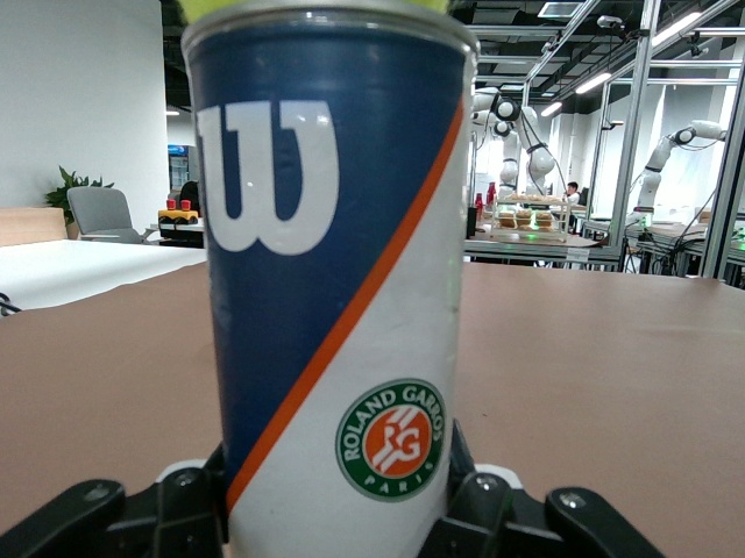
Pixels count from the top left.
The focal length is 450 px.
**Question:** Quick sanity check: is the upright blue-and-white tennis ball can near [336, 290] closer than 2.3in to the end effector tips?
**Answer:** No.

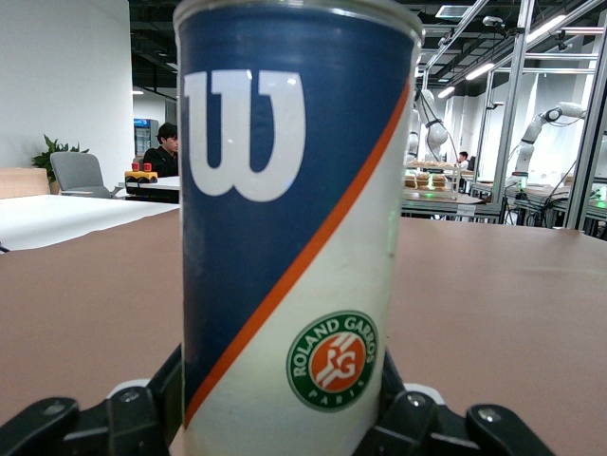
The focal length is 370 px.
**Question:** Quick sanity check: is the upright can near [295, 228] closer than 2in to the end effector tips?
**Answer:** No.

